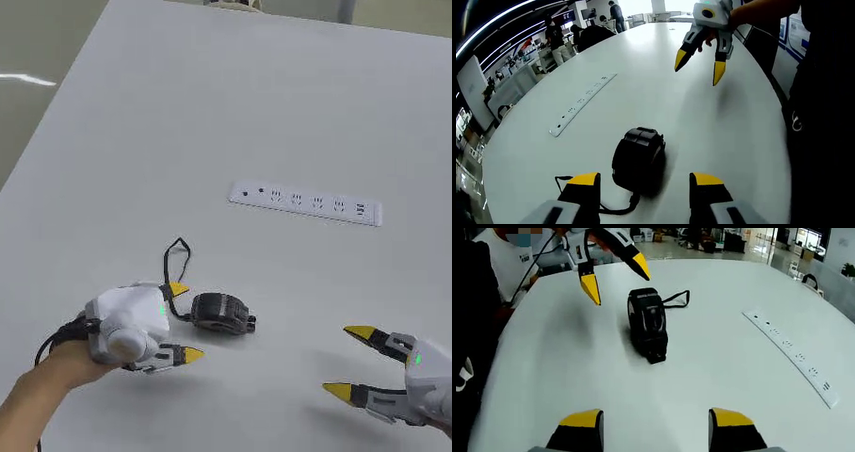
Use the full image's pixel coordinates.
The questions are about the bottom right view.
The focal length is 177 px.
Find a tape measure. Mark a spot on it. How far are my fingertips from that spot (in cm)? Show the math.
Where the fingertips would meet: pixel (663, 407), depth ≈ 12.5 cm
Tape measure: pixel (648, 321), depth ≈ 24.0 cm
Forward = object depth - fingertip depth = 24.0 - 12.5 = 11.5 cm
Right of the fingertips ≈ -1.7 cm
Down from the fingertips ≈ -6.9 cm
Straight-line distance = √(forward² + right² + down²) = √(11.5² + (-1.7)² + (-6.9)²) = 13.5 cm
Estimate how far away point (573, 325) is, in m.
0.323
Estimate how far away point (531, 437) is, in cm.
14.1
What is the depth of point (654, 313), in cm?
24.1
